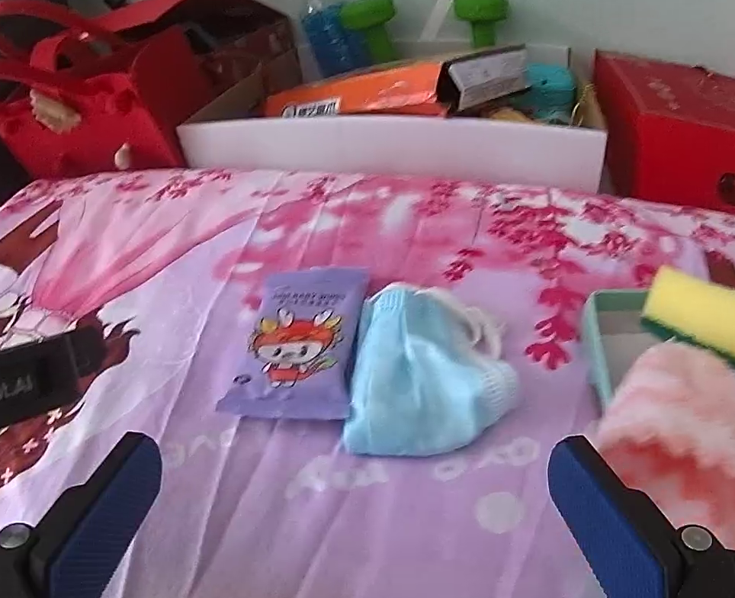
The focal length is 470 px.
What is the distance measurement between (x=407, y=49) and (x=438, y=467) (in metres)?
0.595

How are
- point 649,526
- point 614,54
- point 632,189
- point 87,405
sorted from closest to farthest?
point 649,526 → point 87,405 → point 632,189 → point 614,54

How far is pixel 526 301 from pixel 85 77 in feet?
1.600

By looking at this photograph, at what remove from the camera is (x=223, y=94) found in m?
0.505

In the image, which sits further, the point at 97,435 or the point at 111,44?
the point at 111,44

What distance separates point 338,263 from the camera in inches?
11.61

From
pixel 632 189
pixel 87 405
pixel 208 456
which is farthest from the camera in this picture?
pixel 632 189

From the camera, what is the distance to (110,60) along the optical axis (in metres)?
0.404

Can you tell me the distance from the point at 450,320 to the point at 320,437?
0.277ft

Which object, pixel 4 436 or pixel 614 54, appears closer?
pixel 4 436

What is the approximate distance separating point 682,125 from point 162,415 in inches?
18.27

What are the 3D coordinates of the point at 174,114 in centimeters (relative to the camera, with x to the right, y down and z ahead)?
(-20.0, -19.3, 43.2)

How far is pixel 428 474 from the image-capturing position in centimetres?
18.9

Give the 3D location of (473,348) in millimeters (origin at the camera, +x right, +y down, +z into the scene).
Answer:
(52, 24, 223)

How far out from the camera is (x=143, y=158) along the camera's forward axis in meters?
0.463

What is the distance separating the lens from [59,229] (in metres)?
0.371

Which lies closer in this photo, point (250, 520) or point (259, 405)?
point (250, 520)

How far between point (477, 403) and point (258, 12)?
62.7 centimetres

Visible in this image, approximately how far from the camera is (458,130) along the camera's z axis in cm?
35.8

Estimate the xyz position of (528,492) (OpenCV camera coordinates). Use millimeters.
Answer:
(68, 80, 176)

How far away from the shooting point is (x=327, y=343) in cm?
22.4

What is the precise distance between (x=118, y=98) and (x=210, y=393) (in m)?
0.325

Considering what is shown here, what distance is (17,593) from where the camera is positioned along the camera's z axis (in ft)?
0.149
